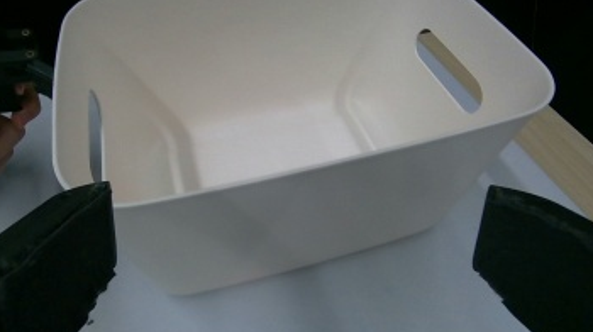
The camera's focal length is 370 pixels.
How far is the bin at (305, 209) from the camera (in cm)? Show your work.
Actual span ≈ 25.9 cm
Opposite edges: (53, 158), (550, 75)
Span in pixels = √((550 − 53)² + (158 − 75)²) = 504 px
Distance = focal length × actual span / span in pixels = 370 × 25.9 / 504 = 19.0 cm
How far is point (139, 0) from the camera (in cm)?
25.9
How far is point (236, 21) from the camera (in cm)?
29.5
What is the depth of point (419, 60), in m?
0.301
